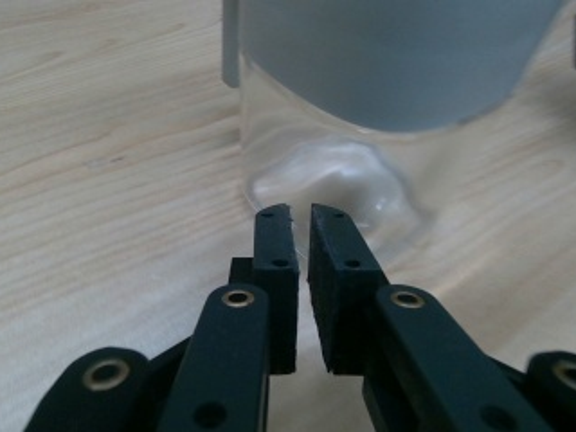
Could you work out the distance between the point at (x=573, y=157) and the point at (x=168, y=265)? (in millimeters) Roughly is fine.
It comes to 207 millimeters.

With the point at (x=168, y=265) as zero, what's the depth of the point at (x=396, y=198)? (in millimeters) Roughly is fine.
by 28 millimeters

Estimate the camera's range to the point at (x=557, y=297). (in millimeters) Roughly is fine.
The camera is 150 millimeters from the point at (x=557, y=297).

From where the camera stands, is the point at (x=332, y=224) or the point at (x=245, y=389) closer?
Going with the point at (x=245, y=389).

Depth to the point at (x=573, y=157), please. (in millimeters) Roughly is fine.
Estimated at 207 millimeters.

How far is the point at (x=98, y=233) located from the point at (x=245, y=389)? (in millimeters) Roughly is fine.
123 millimeters

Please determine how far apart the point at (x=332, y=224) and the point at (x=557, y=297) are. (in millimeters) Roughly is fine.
About 109 millimeters.

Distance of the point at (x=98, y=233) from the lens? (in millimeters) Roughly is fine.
149 millimeters or so.

